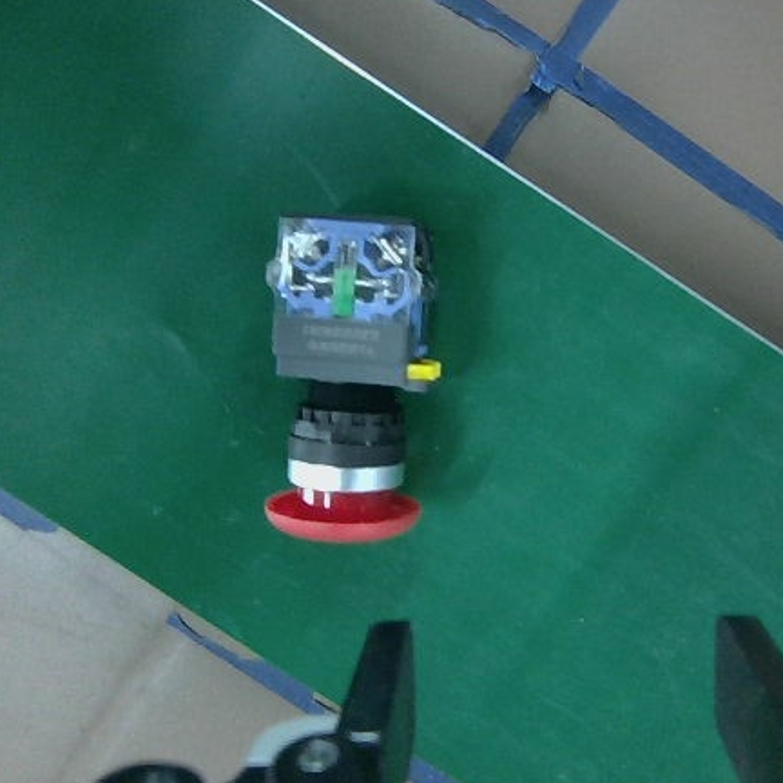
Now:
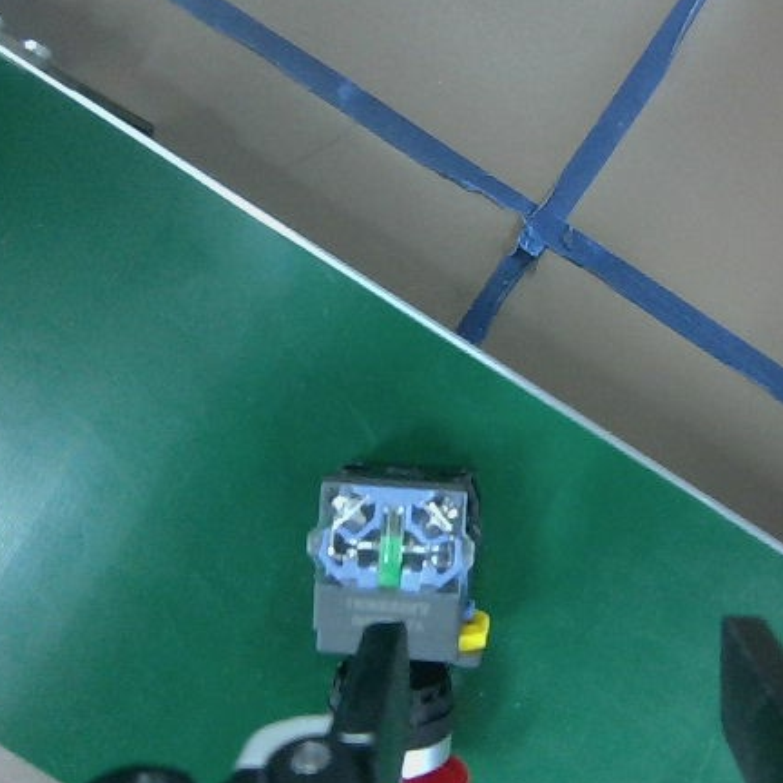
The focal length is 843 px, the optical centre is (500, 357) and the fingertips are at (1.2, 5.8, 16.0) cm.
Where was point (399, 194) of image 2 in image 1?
[416, 32]
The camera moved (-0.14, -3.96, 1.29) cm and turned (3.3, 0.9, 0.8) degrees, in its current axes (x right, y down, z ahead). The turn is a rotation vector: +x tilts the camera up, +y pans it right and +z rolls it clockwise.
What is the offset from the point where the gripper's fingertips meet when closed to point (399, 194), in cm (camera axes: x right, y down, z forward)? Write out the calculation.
In image 1: (416, 32)
Lens distortion: small
Without the rotation = (416, 32) rotated by (-3.3, -0.9, -0.8) degrees = (400, 87)
Parallax in y = 87 - 194 = -107 px
Pixels from centre = 87 - 357 = -270 px
Depth = (focal length × move down - pixels from centre × move ahead) / parallax = (843 × (-3.96) - (-270) × 1.29) / (-107) = (-3338.28 - (-348.3)) / (-107) = -2989.98 / (-107) = 27.9 cm
Right of the camera = (x - centre x) × depth / focal length = (399 - 500) × 27.9 / 843 = -3.3 cm
Down from the camera = (y - centre y) × depth / focal length = (194 - 357) × 27.9 / 843 = -5.4 cm
From the fingertips = (right, down, depth) - fingertips = (-3.3, -5.4, 27.9) - (1.2, 5.8, 16.0) = (-4.5, -11.2, 11.9) cm
Is that point where the fingertips would close? no
